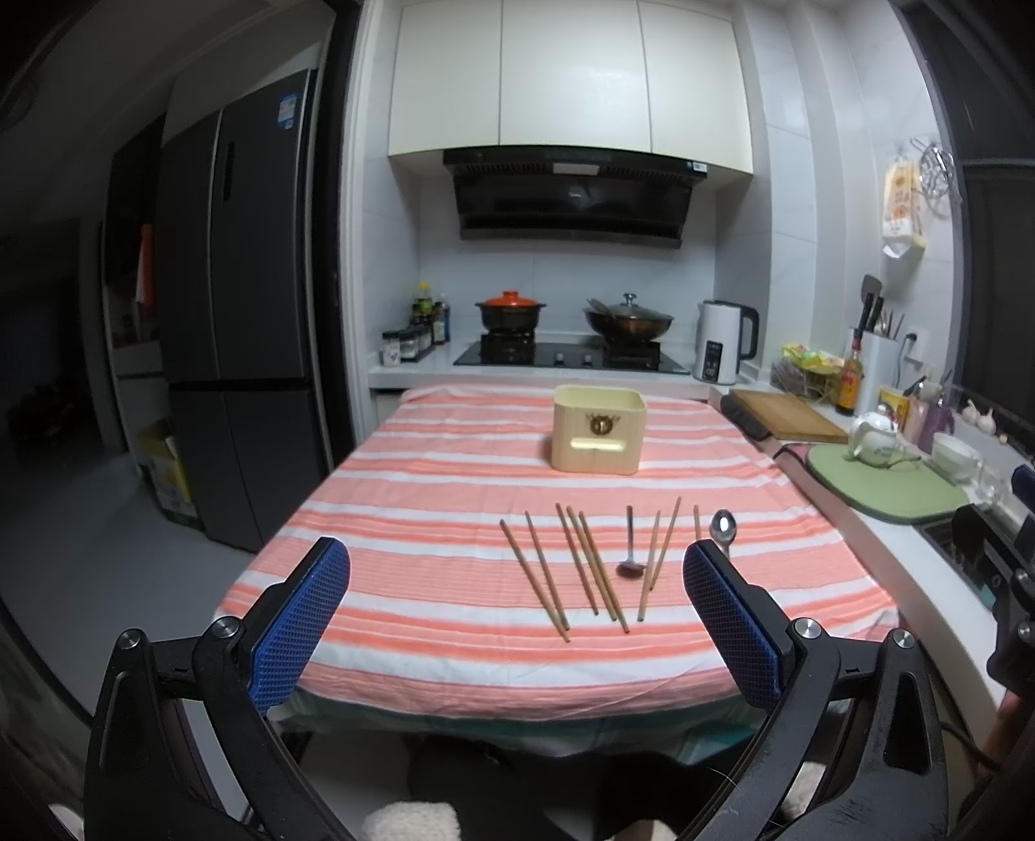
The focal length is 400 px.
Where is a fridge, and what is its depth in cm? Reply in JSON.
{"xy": [239, 323], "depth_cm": 108.8}
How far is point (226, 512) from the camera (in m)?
1.39
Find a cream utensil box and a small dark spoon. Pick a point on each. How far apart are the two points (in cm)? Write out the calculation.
Cream utensil box: at (598, 436), depth ≈ 68.5 cm
Small dark spoon: at (629, 550), depth ≈ 50.3 cm
Gap in the image plane ≈ 15.0 cm
Depth gap = 68.5 - 50.3 = 18.2 cm
Distance = √(gap in the image plane² + depth gap²) = √(15.0² + 18.2²) = 23.6 cm
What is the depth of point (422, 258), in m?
1.58
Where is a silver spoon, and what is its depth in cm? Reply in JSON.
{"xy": [722, 528], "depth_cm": 51.5}
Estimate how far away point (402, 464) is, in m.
0.73
